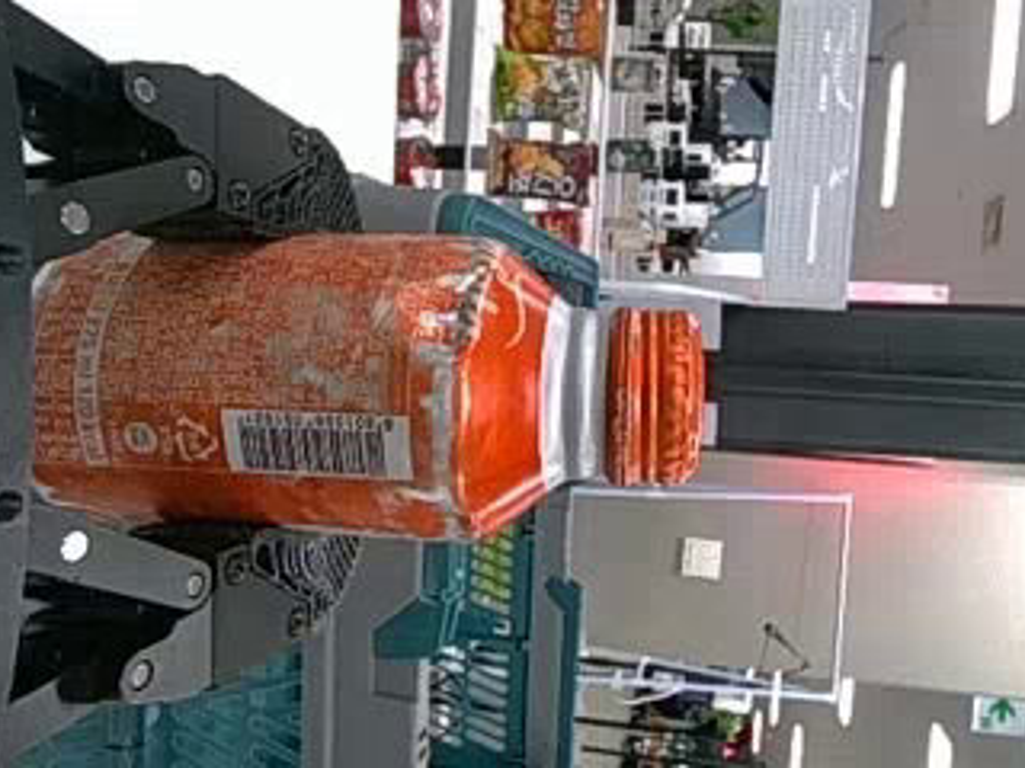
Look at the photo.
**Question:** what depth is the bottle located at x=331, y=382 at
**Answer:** Depth: 12.4 cm.

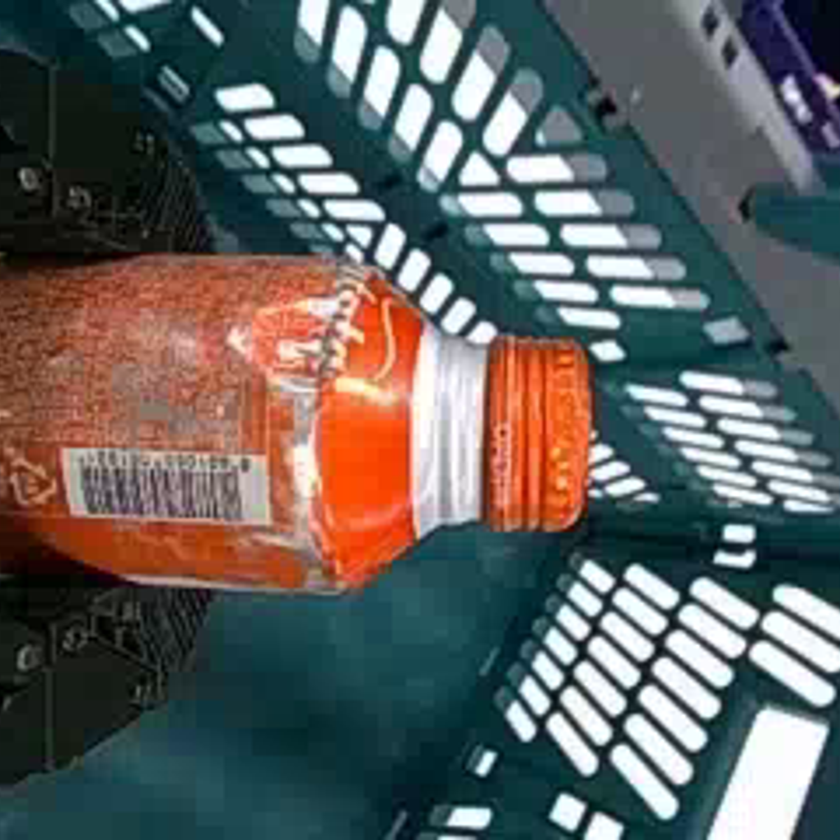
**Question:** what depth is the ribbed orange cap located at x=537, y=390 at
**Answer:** Depth: 14.5 cm.

